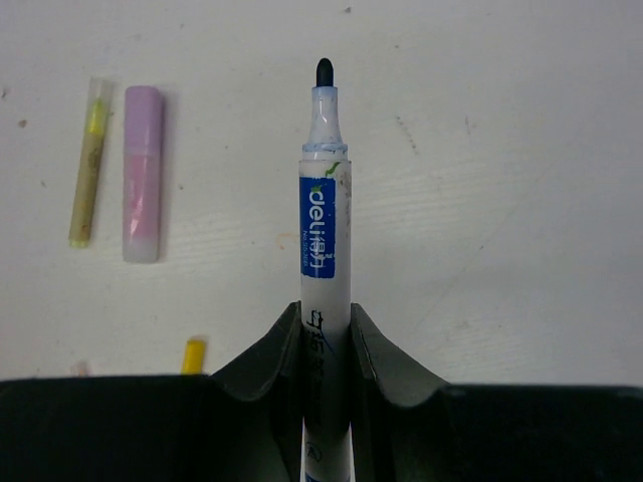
1. The pink highlighter located at (144, 100) and the white pen located at (325, 166): distance?
a) 34.6 centimeters
b) 12.5 centimeters
c) 20.8 centimeters
c
2. is the pink highlighter located at (144, 100) thinner than 1 centimeter across
a) No
b) Yes
a
3. The white pen located at (325, 166) is how far from the camera?
a) 2.5 centimeters
b) 4.0 centimeters
c) 6.5 centimeters
d) 10.4 centimeters
d
4. Estimate the distance between the camera and the pink highlighter located at (144, 100).
a) 25.7 centimeters
b) 48.6 centimeters
a
5. how long the pink highlighter located at (144, 100) is?
a) 7.5 centimeters
b) 4.9 centimeters
c) 11.7 centimeters
c
